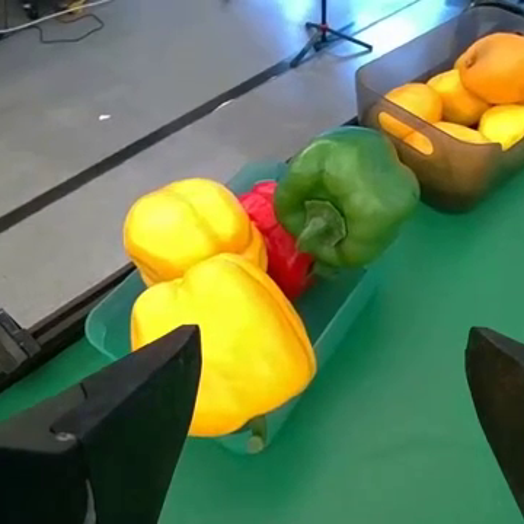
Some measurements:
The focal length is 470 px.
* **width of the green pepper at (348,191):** 7.2 centimetres
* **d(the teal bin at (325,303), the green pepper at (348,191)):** 11.8 centimetres
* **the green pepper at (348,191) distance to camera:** 24.9 centimetres
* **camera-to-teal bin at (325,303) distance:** 34.6 centimetres
